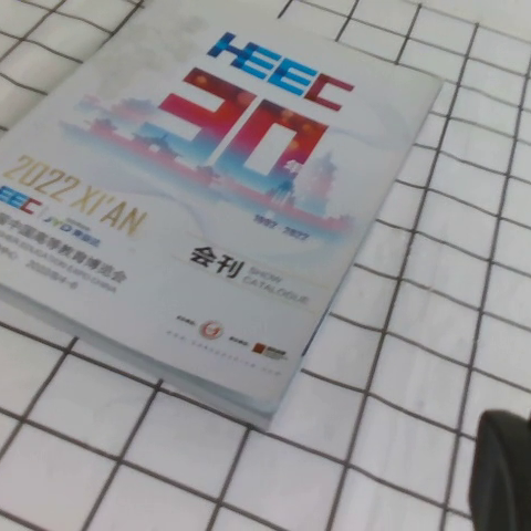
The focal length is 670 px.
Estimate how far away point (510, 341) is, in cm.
38.3
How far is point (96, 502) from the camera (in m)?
0.303
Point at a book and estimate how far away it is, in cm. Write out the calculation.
Position in the image: (177, 210)
Endpoints: (43, 100), (353, 257)
Size in pixels = √((353 - 43)² + (257 - 100)²) = 347 px
Actual size ≈ 21.7 cm
Distance = focal length × actual size / size in pixels = 670 × 21.7 / 347 = 41.9 cm
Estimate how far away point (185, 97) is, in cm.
44.6
